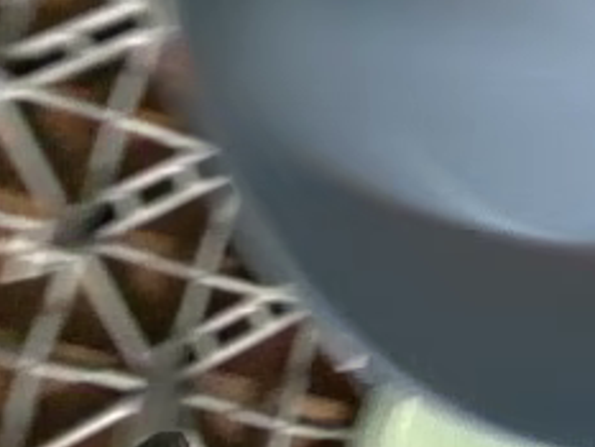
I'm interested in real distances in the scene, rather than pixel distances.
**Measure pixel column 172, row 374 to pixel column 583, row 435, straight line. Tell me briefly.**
Roughly 0.144m in a straight line.

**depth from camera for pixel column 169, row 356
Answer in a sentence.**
The camera is 0.270m from pixel column 169, row 356.

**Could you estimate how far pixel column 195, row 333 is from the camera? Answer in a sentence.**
It's about 0.270m away.

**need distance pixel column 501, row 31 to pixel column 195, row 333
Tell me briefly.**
Roughly 0.133m in a straight line.

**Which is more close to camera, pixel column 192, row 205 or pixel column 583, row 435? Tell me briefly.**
Looks like pixel column 583, row 435.

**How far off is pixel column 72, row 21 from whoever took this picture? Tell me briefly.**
Close to 0.270m.

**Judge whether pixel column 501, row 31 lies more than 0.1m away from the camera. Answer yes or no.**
Yes.

